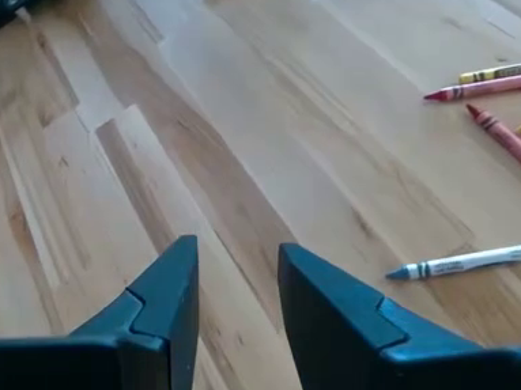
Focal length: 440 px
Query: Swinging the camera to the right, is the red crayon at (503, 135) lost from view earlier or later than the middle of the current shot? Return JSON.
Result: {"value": "later"}
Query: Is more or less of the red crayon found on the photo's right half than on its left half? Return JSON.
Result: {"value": "more"}
